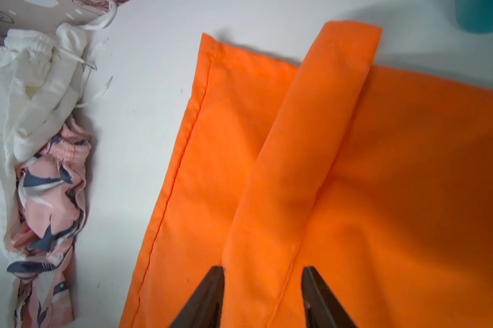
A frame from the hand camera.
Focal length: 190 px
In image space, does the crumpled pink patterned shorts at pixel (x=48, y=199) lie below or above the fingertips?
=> above
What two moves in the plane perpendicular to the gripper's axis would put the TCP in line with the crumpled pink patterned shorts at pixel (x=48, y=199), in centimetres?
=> 28.9 centimeters left, 6.2 centimeters down
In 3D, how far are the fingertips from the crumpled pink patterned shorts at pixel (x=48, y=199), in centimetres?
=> 33.0 centimeters
